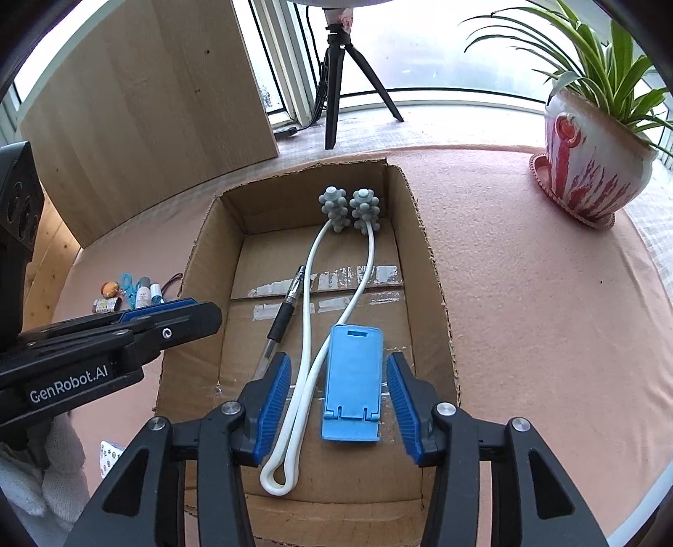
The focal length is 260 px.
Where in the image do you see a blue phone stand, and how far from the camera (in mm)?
(354, 381), 160 mm

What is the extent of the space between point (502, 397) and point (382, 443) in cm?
9.3

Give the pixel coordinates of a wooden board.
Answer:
[139,110]

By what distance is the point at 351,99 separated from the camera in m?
0.40

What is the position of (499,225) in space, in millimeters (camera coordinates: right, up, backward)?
(164, 67, -222)

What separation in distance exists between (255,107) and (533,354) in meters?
0.43

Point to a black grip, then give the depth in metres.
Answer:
(283, 318), 0.191 metres

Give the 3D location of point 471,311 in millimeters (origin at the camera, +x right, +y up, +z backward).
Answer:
(107, -16, -187)

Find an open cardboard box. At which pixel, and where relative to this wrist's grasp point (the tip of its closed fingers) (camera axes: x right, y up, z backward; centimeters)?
(430, 270), offset (5.2, 4.9, -1.4)

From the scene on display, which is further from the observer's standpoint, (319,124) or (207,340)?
(319,124)

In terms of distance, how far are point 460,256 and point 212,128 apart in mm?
374

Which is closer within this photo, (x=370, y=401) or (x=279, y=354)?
(x=279, y=354)

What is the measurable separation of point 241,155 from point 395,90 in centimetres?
32.6

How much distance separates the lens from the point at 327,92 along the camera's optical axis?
12.29 inches

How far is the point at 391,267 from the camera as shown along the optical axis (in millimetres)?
210

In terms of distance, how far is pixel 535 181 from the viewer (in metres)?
0.25

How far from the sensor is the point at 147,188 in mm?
346

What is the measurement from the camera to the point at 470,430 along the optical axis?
6.3cm

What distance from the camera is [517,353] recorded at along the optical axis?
0.532ft

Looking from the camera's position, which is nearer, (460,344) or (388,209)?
(460,344)

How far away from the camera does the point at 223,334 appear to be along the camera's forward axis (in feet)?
0.68
